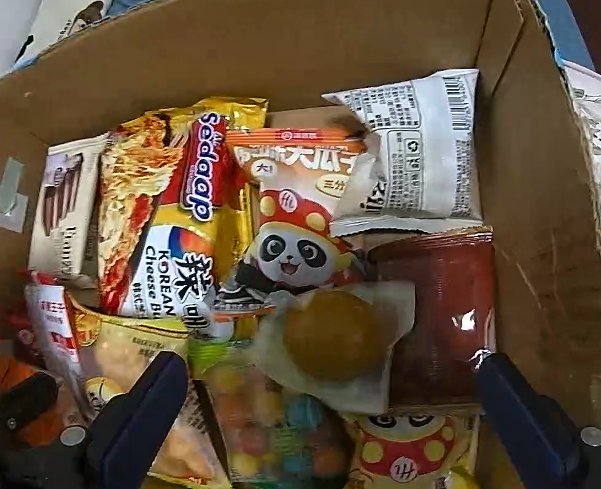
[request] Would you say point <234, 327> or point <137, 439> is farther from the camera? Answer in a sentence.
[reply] Of point <234, 327> and point <137, 439>, the one sitting further away is point <234, 327>.
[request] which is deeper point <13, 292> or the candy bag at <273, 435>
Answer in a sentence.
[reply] Of the pair point <13, 292> and the candy bag at <273, 435>, the one farther out is point <13, 292>.
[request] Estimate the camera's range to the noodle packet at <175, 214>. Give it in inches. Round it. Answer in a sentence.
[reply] From the lens, the noodle packet at <175, 214> is about 8 in away.
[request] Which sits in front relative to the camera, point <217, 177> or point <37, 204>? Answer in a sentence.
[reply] Of point <217, 177> and point <37, 204>, nearest the camera position is point <217, 177>.
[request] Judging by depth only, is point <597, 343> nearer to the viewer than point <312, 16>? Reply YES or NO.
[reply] YES
